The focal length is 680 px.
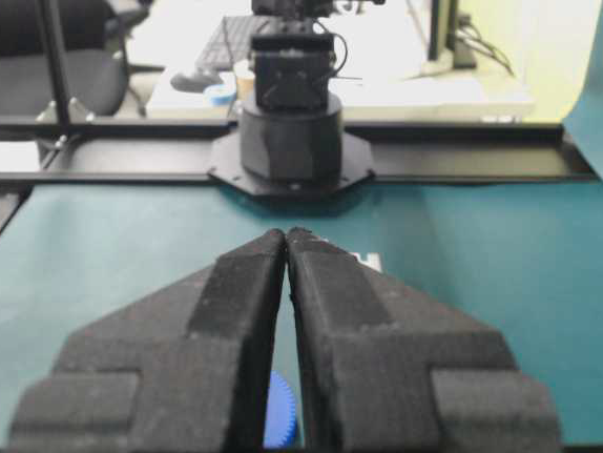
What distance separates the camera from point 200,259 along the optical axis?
2.225 feet

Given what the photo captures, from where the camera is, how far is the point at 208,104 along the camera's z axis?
1075 mm

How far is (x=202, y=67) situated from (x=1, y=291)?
26.29 inches

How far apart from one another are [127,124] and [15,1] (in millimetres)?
1254

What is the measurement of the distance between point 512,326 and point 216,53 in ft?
2.84

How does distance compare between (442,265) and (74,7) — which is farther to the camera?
(74,7)

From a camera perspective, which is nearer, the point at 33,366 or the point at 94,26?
the point at 33,366

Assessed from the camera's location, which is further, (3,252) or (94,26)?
(94,26)

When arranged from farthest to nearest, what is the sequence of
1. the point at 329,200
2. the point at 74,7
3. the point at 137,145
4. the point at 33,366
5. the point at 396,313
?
the point at 74,7
the point at 137,145
the point at 329,200
the point at 33,366
the point at 396,313

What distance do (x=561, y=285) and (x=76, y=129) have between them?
637mm

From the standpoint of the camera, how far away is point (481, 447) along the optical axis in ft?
0.23

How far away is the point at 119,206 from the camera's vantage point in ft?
2.51

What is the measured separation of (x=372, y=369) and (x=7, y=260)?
0.66 m

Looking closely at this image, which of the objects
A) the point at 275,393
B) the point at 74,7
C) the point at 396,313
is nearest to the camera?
the point at 396,313

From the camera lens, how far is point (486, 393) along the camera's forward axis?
0.247 ft

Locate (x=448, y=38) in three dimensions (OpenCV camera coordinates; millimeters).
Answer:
(284, -365, 1325)

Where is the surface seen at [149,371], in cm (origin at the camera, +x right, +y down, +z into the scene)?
(-1.7, 1.7, 7.8)

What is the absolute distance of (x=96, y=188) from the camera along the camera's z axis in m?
0.80

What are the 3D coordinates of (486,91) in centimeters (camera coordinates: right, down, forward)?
(30.7, -22.2, 113.1)

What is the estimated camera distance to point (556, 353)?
571 millimetres

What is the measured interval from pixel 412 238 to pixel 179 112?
50.0cm

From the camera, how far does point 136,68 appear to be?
2.77 m

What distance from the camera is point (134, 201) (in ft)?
2.55
